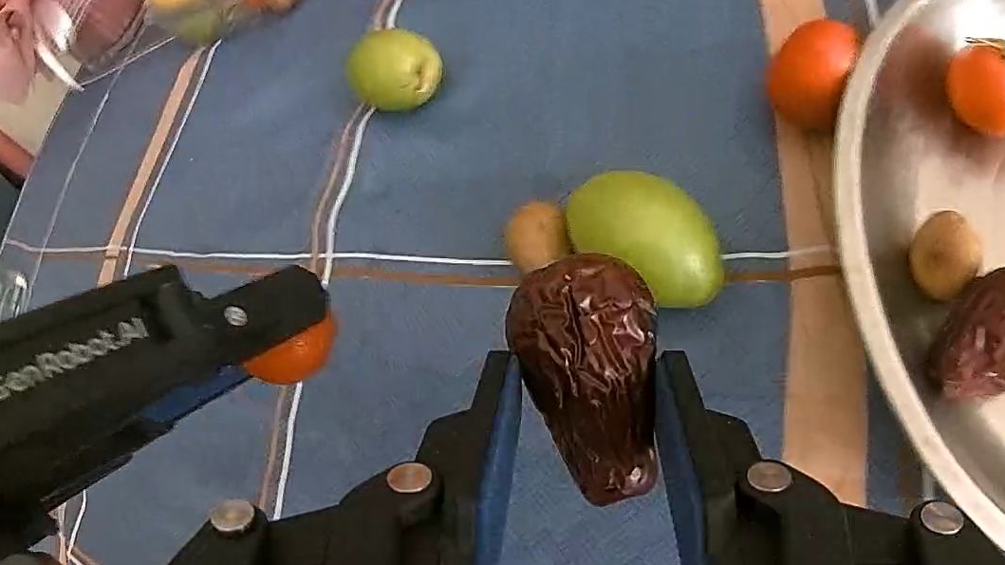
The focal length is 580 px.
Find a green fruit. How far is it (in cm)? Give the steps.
Pixel: (650, 236)
Edges: (580, 186), (724, 284)
Span in pixels = √((724 − 580)² + (284 − 186)²) = 174 px
Actual span ≈ 5.3 cm
Depth = focal length × actual span ÷ span in pixels = 580 × 5.3 ÷ 174 = 17.7 cm
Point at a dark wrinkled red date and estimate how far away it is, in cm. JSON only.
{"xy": [588, 365], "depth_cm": 11.2}
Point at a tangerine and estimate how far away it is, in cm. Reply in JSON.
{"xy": [994, 86], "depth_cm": 15.1}
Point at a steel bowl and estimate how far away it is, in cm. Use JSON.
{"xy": [887, 61], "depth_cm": 16.4}
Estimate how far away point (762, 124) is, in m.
0.200
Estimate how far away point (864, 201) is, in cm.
14.8
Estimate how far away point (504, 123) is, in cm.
23.8
